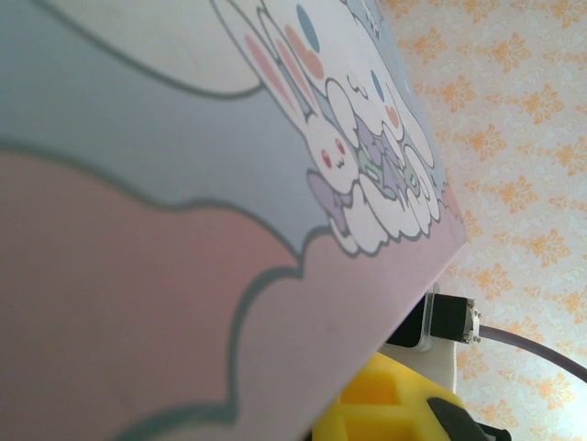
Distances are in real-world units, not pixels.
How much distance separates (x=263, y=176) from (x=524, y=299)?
64.0 centimetres

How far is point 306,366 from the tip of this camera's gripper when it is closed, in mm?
36

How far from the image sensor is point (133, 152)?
4.9 cm

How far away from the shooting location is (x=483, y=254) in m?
0.585

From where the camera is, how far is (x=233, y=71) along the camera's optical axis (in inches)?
2.73

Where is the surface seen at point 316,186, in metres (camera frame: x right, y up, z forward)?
(0.006, 0.008, 0.080)

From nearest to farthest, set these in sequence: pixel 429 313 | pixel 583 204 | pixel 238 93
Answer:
pixel 238 93 → pixel 429 313 → pixel 583 204

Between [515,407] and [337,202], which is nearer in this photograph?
[337,202]

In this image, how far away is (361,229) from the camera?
0.090 metres

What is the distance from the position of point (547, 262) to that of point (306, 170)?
625mm

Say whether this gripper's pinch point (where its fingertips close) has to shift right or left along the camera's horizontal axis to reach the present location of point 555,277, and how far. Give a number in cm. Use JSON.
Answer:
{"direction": "right", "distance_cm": 41.1}

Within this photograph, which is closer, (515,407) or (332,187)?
(332,187)

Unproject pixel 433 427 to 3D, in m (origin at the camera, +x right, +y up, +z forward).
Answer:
(0.022, -0.032, 0.055)

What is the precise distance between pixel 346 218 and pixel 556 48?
658mm

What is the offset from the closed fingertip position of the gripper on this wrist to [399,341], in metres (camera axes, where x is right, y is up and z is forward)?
(0.057, -0.028, 0.095)

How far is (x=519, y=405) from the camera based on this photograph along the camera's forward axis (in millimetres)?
573

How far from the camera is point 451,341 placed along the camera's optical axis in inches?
7.39

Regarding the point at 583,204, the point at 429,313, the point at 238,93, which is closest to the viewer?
the point at 238,93

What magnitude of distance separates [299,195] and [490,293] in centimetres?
61.7

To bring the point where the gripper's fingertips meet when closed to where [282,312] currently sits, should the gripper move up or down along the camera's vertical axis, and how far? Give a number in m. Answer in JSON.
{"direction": "up", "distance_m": 0.019}

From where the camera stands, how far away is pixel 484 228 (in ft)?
1.913

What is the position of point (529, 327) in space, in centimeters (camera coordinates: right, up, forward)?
(38.1, -16.8, 56.5)

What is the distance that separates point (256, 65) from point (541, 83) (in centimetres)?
64.5

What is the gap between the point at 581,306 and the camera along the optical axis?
54.3 cm

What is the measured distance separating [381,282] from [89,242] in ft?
0.220

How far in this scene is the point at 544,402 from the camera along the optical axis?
0.562 metres

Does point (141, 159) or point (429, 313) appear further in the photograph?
point (429, 313)
